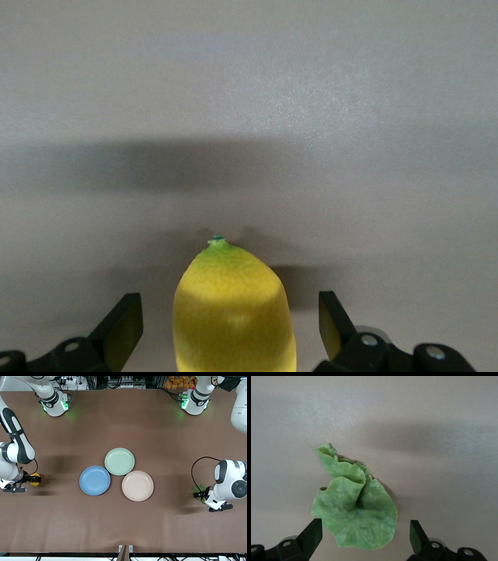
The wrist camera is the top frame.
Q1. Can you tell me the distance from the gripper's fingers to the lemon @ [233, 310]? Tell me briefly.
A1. The fingertips are 3.4 cm from the lemon @ [233, 310].

